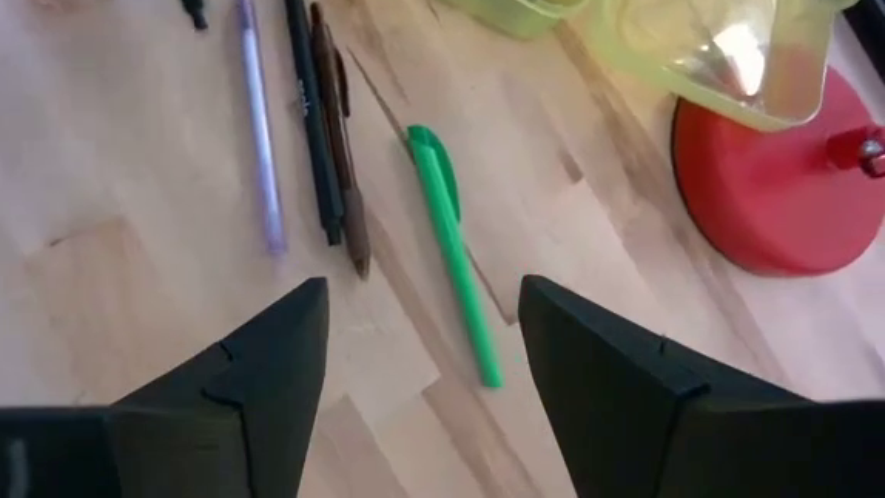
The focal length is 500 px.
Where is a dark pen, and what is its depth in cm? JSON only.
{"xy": [324, 171], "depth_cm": 24.3}
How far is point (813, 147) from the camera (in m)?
0.301
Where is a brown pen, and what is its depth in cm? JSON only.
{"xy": [332, 73], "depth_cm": 25.3}
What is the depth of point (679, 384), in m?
0.061
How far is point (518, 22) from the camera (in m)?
0.273
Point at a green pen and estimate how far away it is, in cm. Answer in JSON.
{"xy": [434, 167], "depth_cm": 25.9}
